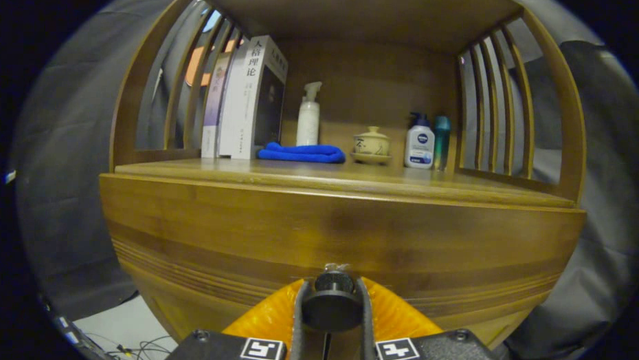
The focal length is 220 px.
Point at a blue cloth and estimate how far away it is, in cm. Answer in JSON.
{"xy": [301, 153], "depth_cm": 34.6}
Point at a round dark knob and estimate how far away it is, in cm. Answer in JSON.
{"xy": [332, 303], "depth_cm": 10.5}
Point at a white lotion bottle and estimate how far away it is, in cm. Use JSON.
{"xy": [420, 143], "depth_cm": 43.3}
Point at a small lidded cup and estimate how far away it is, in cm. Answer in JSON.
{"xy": [372, 143], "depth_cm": 39.8}
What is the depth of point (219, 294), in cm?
15.4
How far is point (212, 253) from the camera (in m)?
0.153
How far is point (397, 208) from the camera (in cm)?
14.2
